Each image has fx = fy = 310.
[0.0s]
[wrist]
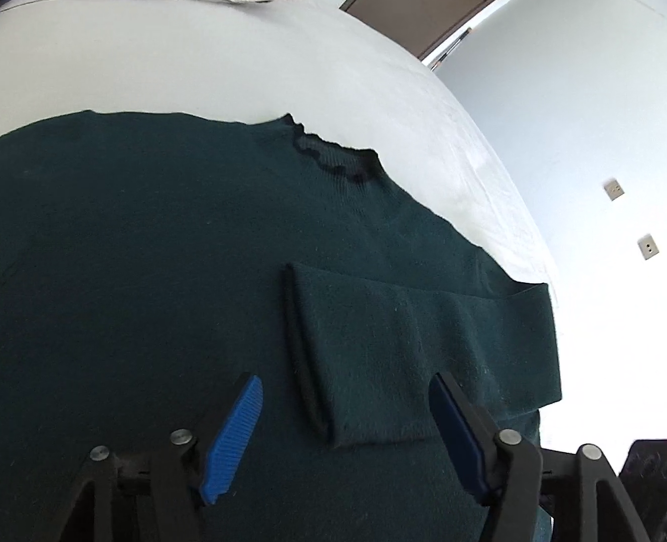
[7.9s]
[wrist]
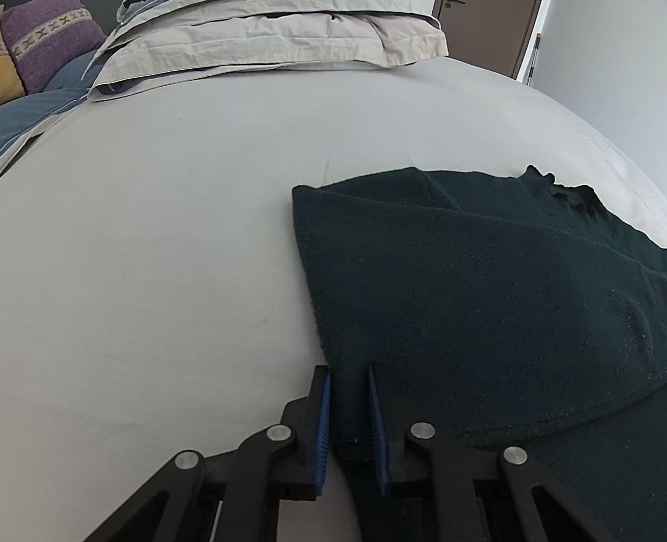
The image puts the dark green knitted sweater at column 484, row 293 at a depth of 13.6 centimeters.
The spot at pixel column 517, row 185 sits 22.4 centimeters from the camera.
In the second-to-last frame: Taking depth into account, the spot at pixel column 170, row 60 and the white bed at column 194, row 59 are 2.8 centimeters apart.
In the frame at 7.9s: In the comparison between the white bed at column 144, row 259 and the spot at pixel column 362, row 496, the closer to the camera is the spot at pixel column 362, row 496.
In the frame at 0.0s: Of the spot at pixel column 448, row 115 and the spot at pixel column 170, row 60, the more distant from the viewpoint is the spot at pixel column 448, row 115.
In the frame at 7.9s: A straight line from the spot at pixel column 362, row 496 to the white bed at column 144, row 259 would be 15.9 centimeters long.
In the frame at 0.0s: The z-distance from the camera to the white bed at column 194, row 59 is 24.0 centimeters.
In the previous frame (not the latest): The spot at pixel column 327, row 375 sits 16.1 centimeters from the camera.
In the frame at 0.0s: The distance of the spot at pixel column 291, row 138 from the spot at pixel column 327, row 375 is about 19.1 centimeters.
